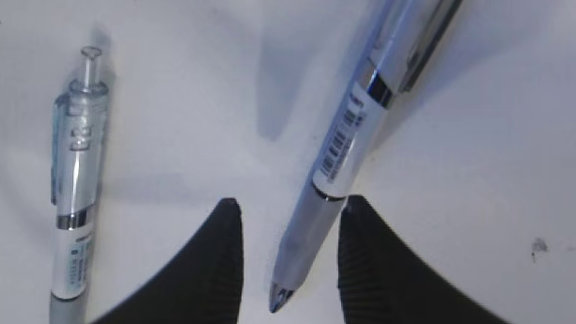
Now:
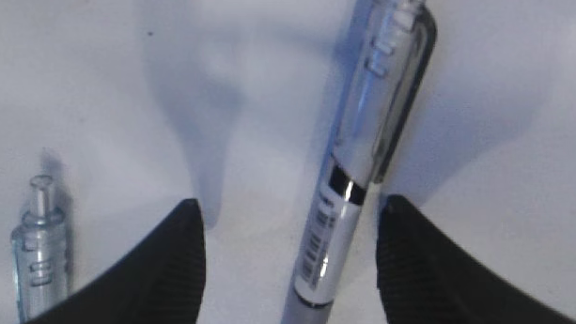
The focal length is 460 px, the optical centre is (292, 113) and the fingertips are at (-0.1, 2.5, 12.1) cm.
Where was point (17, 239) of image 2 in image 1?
[61, 105]
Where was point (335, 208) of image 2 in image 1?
[364, 108]
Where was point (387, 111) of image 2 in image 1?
[429, 20]
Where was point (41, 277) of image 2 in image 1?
[80, 143]
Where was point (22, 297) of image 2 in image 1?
[58, 161]
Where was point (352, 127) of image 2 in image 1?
[394, 32]
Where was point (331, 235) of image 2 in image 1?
[356, 133]
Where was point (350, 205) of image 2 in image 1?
[378, 106]
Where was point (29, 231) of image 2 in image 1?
[75, 97]
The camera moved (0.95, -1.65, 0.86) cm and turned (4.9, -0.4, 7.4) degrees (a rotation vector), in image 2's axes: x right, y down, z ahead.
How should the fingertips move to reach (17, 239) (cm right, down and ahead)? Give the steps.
Match in image 1: (61, 105)
Lens distortion: small
With the camera's turn undone = (61, 105) rotated by (-4.9, 0.4, -7.4) degrees = (67, 174)
Parallax in y = 174 - 239 = -65 px
Pixels from centre = 174 - 113 = 61 px
Depth = (focal length × move down - pixels from centre × move ahead) / parallax = (460 × (-1.65) - 61 × 0.86) / (-65) = (-759 - 52.46) / (-65) = -811.46 / (-65) = 12.5 cm
Right of the camera = (x - centre x) × depth / focal length = (17 - 292) × 12.5 / 460 = -7.5 cm
Down from the camera = (y - centre y) × depth / focal length = (239 - 113) × 12.5 / 460 = 3.4 cm
Offset = (right, down, depth) - fingertips = (-7.5, 3.4, 12.5) - (-0.1, 2.5, 12.1) = (-7.4, 0.9, 0.4) cm
Between the fingers? no
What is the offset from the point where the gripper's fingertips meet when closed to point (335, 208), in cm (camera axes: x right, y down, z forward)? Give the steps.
Match in image 1: (364, 108)
Lens distortion: small
With the camera's turn undone = (364, 108) rotated by (-4.9, 0.4, -7.4) degrees = (369, 138)
Parallax in y = 138 - 208 = -70 px
Pixels from centre = 138 - 113 = 25 px
Depth = (focal length × move down - pixels from centre × move ahead) / parallax = (460 × (-1.65) - 25 × 0.86) / (-70) = (-759 - 21.5) / (-70) = -780.5 / (-70) = 11.2 cm
Right of the camera = (x - centre x) × depth / focal length = (335 - 292) × 11.2 / 460 = 1.0 cm
Down from the camera = (y - centre y) × depth / focal length = (208 - 113) × 11.2 / 460 = 2.3 cm
Offset = (right, down, depth) - fingertips = (1.0, 2.3, 11.2) - (-0.1, 2.5, 12.1) = (1.1, -0.2, -0.9) cm
Between the fingers? yes
